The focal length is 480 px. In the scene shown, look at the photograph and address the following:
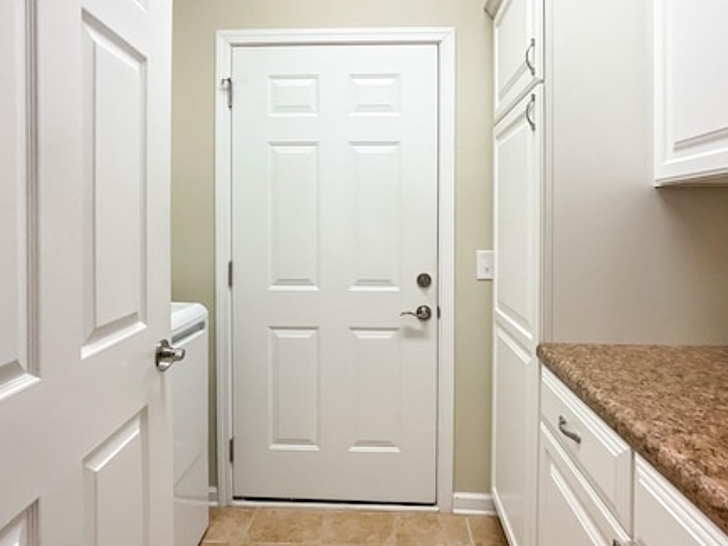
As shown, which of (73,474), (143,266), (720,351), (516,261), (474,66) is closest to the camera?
(73,474)

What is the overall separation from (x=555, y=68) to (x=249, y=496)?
2084mm

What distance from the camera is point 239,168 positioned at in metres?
2.10

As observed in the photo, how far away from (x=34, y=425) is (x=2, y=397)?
0.28 ft

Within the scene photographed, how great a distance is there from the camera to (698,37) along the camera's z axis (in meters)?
1.12

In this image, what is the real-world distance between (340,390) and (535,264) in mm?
1098

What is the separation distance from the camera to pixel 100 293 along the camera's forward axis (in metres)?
0.89

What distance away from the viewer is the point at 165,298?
3.90ft

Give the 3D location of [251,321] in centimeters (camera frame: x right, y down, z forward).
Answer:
(-49, 21, 216)

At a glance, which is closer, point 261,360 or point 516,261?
point 516,261

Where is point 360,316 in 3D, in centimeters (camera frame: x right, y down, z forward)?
(-1, 19, 213)

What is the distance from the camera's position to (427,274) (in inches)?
82.7

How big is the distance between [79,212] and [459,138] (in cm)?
159

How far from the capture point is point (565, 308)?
4.56 feet

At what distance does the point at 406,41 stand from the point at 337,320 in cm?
124

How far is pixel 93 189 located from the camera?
2.82 ft

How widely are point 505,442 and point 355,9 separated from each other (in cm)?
188

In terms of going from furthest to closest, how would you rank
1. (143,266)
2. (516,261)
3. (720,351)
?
(516,261) > (720,351) > (143,266)

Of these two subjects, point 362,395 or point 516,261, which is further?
point 362,395

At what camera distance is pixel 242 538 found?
6.55 ft

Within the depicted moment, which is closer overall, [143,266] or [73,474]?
[73,474]

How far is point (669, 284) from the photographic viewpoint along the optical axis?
1367 mm

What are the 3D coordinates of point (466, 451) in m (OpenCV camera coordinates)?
(0.45, 0.77, 2.15)
